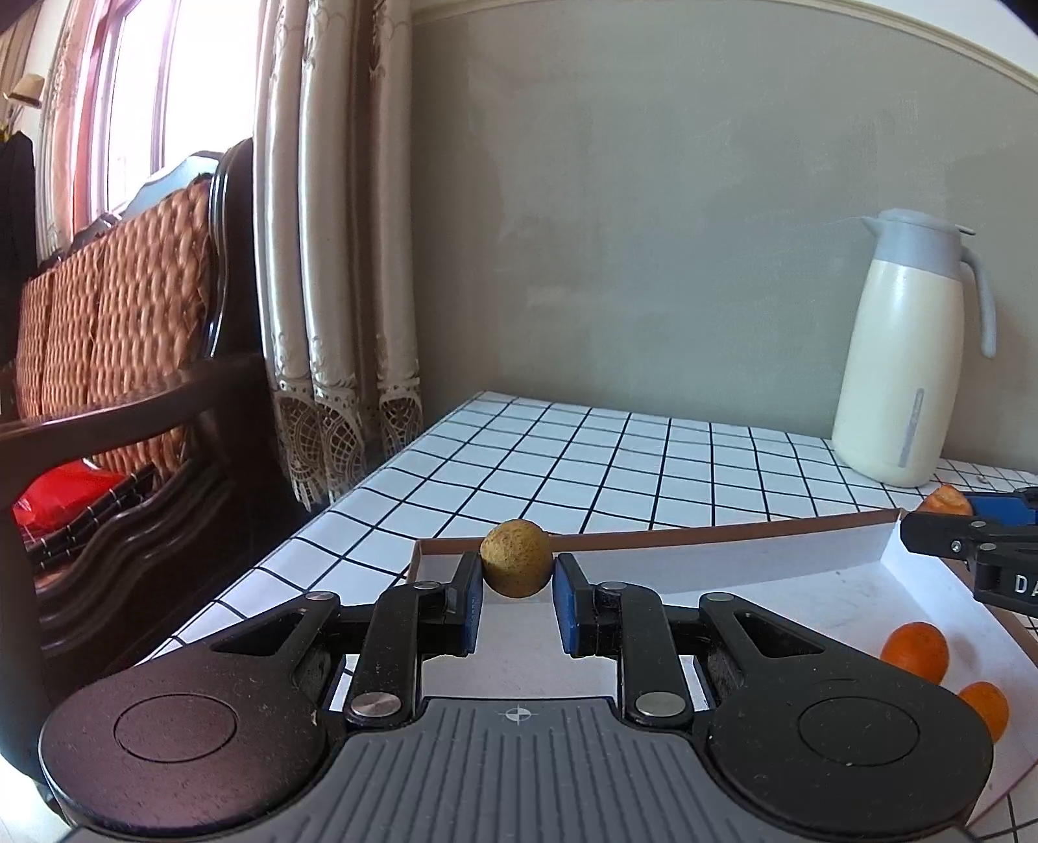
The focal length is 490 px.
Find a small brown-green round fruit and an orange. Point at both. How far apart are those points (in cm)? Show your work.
Small brown-green round fruit: pixel (517, 548), depth ≈ 14.3 cm
Orange: pixel (906, 651), depth ≈ 17.3 cm
Offset across the image ≈ 21.1 cm
Depth offset = 17.3 − 14.3 = 3.0 cm
Straight-line distance = √(offset across the image² + depth offset²) = √(21.1² + 3.0²) = 21.3 cm
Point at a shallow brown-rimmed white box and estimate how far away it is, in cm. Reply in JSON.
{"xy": [844, 578], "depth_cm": 27.3}
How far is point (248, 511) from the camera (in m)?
0.642
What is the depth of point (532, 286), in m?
0.581
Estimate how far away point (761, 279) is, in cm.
48.3
